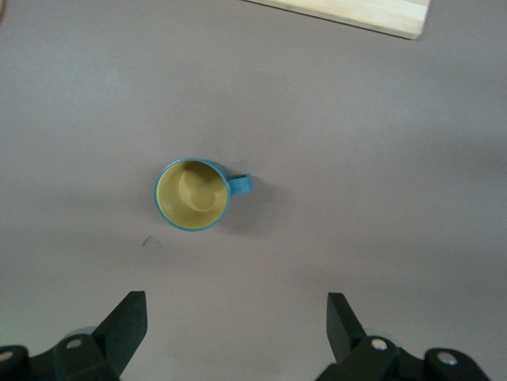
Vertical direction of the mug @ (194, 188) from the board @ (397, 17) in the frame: down
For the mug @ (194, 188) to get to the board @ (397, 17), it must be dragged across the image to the right.
